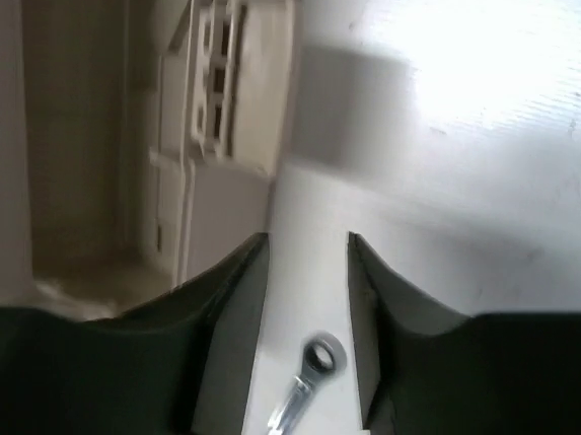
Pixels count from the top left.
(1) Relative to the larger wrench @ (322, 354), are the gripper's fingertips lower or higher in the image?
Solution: higher
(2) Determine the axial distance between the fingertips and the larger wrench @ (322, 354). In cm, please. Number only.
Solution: 2.8
